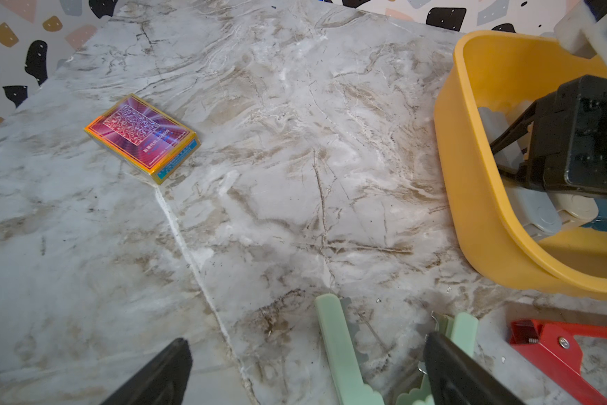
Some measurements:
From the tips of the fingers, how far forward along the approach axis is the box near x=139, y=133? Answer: Still 17.4 centimeters.
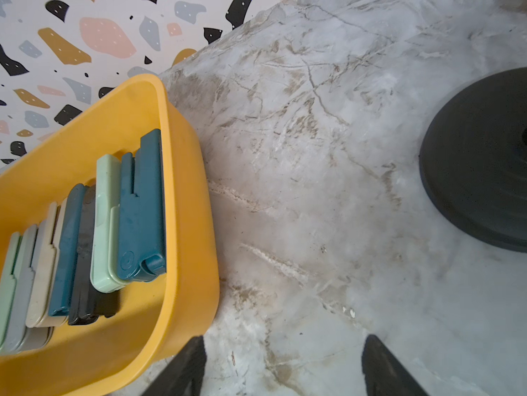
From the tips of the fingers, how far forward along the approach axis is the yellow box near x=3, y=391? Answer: Still 8.9 centimeters.
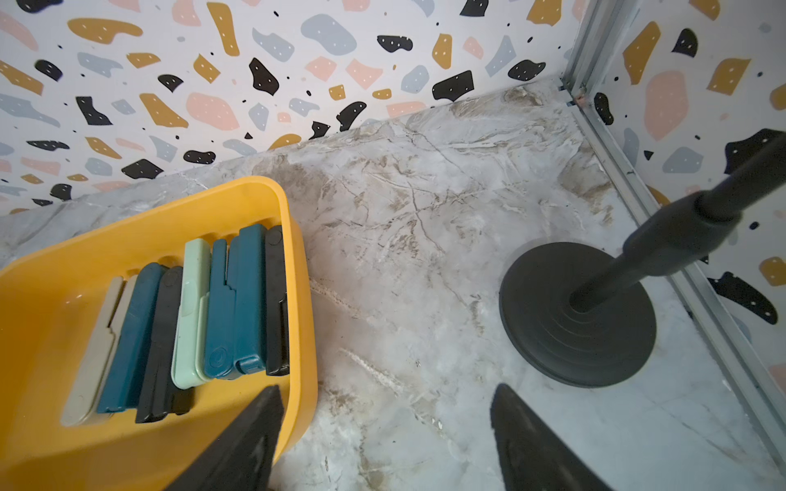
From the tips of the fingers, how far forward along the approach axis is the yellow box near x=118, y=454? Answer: Still 8.4 centimeters.
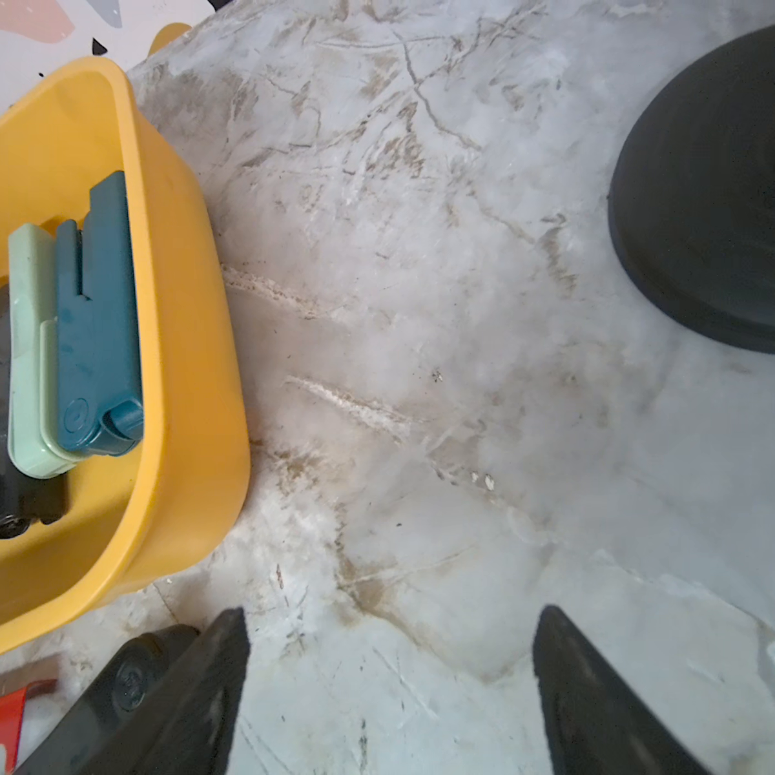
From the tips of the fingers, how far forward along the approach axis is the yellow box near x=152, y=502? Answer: Still 4.1 centimeters.
